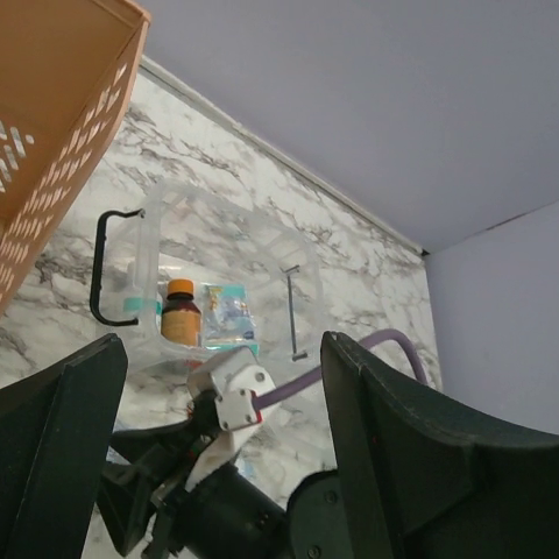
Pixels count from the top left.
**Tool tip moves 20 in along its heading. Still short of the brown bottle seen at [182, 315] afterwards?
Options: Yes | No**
No

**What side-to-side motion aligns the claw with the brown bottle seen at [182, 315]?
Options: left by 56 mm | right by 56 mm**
left by 56 mm

